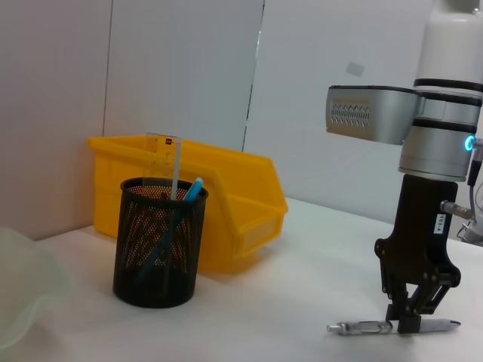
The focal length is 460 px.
[request] Along whichever side is longest, how long is the pen holder at 160,228 (cm)? Return JSON.
[reply] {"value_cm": 12.1}
[request] What gripper opening do I need for the pen holder at 160,228 (cm)? Return JSON.
[reply] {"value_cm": 7.5}
[request] Which would the camera see as farther away: the pen holder at 160,228 or the yellow bin at 247,207? Return JSON.
[reply] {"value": "yellow bin"}
[request] I'm wondering how far the yellow bin at 247,207 is from the pen holder at 160,228. [cm] Return JSON.
[reply] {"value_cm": 21.1}
